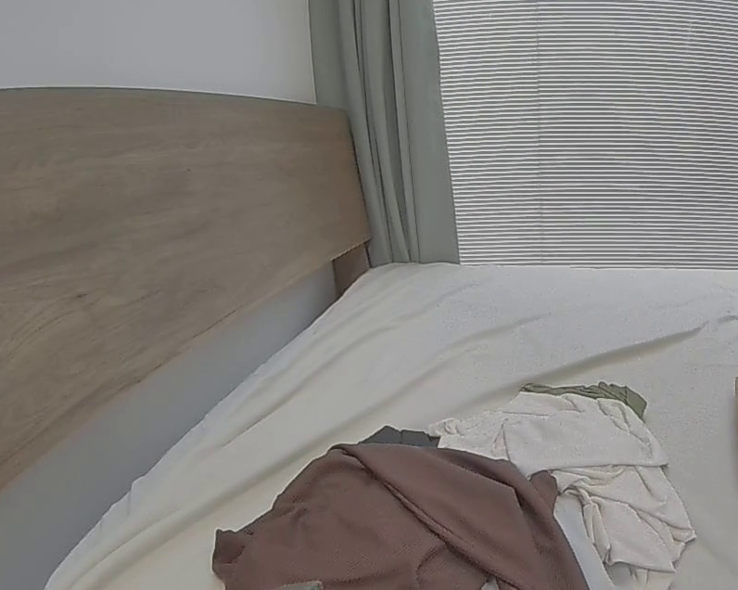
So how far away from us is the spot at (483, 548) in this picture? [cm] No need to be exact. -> 35cm
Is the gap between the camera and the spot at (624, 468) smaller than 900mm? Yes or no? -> yes
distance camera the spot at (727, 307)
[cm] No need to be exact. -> 85cm
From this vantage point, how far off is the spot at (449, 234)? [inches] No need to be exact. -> 57in
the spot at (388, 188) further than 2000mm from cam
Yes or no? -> no
